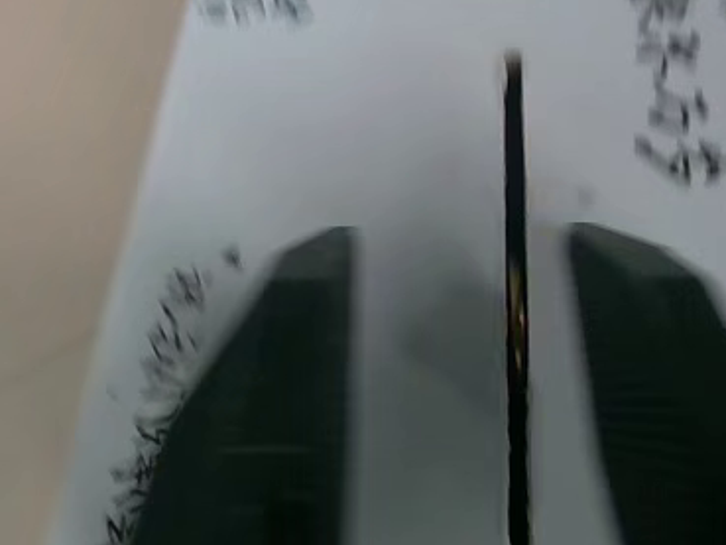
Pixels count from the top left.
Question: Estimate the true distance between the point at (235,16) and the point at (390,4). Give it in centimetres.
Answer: 2.7

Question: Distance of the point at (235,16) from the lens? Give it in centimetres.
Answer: 13.4

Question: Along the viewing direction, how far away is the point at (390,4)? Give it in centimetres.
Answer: 13.3

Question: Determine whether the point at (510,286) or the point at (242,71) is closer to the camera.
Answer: point at (510,286)

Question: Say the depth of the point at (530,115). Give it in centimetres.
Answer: 12.0

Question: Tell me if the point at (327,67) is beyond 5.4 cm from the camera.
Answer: yes

